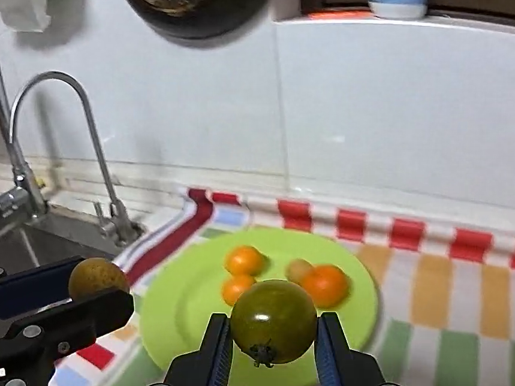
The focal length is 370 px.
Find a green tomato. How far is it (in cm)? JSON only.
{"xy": [274, 320], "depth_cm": 11.0}
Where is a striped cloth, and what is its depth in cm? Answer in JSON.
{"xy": [478, 352], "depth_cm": 27.3}
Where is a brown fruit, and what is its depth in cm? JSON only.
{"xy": [97, 277], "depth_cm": 14.6}
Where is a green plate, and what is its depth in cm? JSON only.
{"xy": [178, 310], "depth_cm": 34.4}
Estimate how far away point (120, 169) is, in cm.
57.7
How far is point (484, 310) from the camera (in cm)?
31.2
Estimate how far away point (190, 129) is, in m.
0.478
